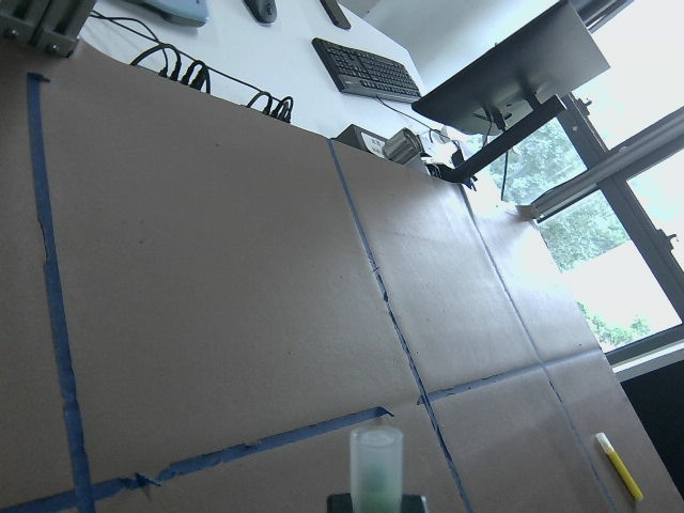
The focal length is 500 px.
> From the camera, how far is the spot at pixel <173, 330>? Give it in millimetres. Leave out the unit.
404
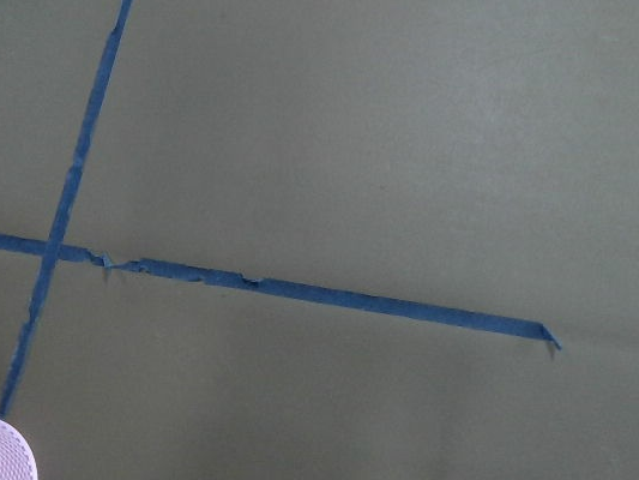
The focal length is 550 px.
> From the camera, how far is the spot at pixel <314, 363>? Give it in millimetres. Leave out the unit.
338
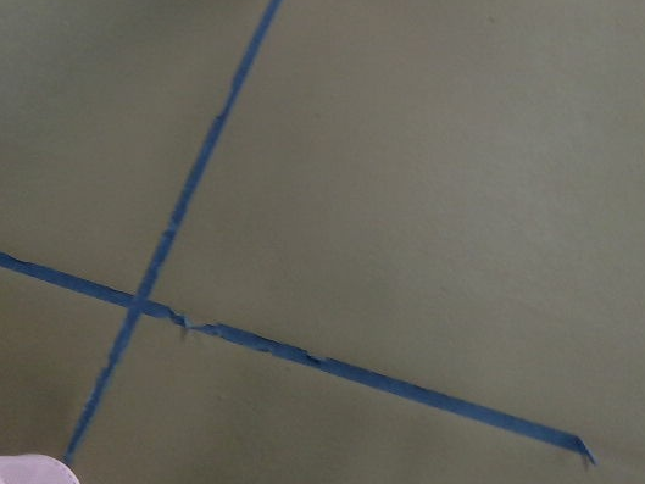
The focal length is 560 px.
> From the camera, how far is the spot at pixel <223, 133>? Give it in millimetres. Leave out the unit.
441
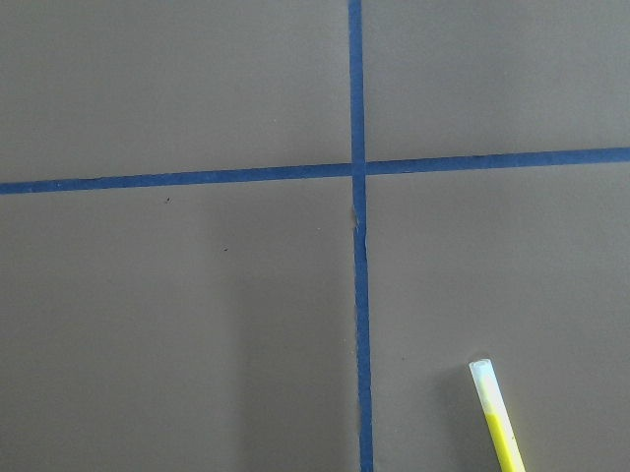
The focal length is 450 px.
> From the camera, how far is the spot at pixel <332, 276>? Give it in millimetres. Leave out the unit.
356
